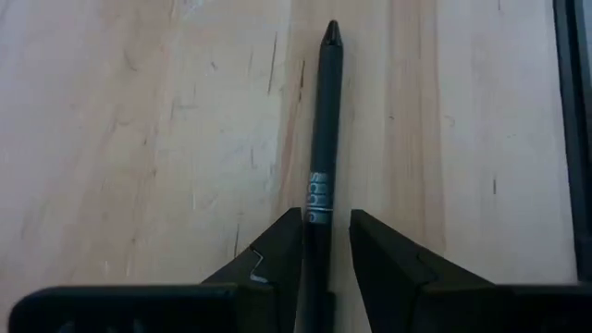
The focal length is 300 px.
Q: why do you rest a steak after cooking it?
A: Resting lets the juices settle back through the meat so less runs out when you cut it.
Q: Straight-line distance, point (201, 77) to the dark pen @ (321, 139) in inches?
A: roughly 2.0 in
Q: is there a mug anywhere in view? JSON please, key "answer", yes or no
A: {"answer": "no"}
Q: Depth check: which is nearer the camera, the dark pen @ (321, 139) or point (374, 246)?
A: point (374, 246)
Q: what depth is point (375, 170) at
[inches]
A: roughly 4.8 in
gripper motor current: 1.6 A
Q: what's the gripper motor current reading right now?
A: 1.6 A
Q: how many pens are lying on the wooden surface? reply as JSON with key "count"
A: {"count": 1}
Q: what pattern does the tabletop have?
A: wood grain with dark streaks
